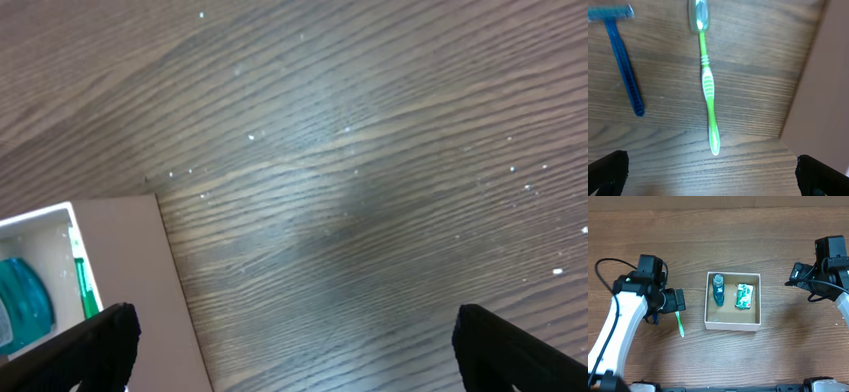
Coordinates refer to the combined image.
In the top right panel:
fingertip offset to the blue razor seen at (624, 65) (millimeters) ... 91 to the left, 23 up, 110 forward
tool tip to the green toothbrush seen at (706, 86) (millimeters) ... 114
